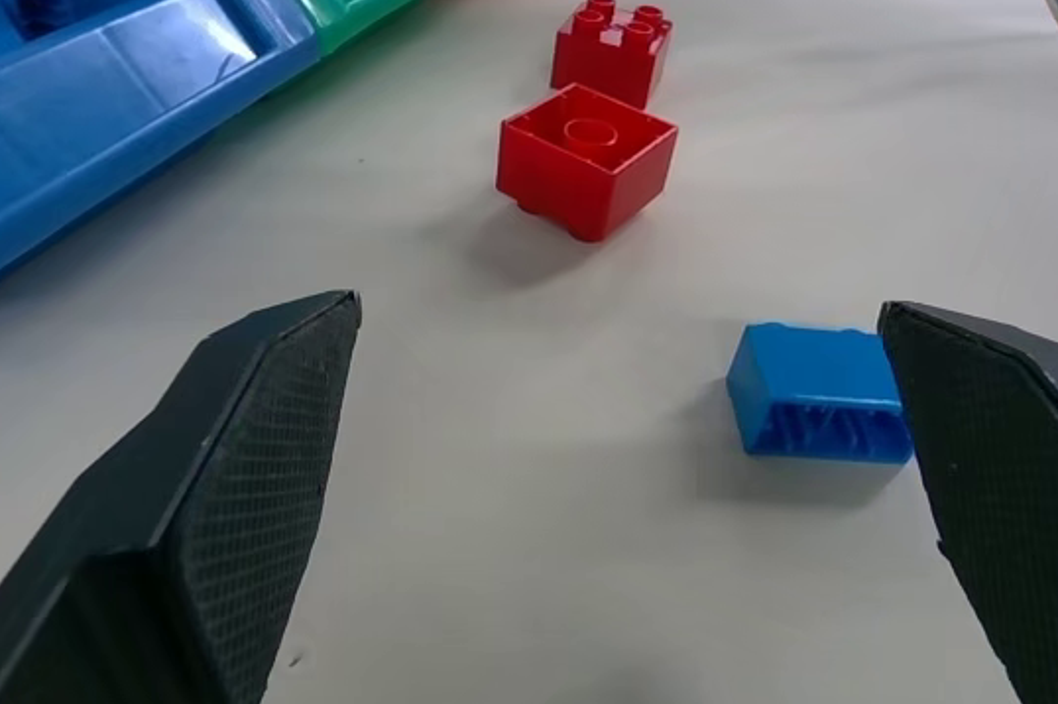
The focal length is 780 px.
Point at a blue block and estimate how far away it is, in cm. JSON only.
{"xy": [815, 394], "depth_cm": 13.7}
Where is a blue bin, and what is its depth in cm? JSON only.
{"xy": [120, 16], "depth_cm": 15.0}
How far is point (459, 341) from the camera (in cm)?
16.1
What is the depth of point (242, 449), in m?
0.067
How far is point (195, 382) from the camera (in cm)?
7.2
